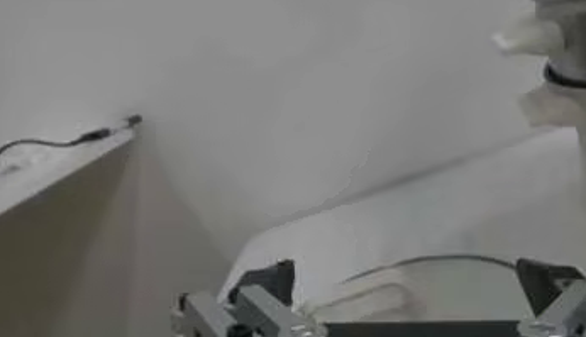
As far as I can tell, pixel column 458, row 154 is 30.3in from the camera.
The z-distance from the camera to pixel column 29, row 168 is 28.5in.
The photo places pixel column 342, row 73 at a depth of 29.8in.
